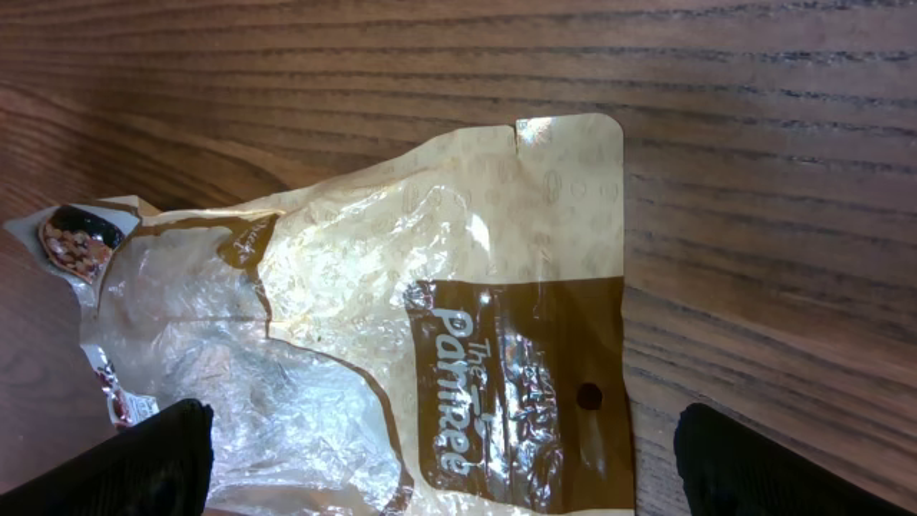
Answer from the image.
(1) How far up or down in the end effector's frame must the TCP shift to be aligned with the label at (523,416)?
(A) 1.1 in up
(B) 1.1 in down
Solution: B
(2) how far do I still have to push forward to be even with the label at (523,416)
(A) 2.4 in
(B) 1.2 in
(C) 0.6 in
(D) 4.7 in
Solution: B
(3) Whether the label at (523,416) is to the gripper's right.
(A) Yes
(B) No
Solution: A
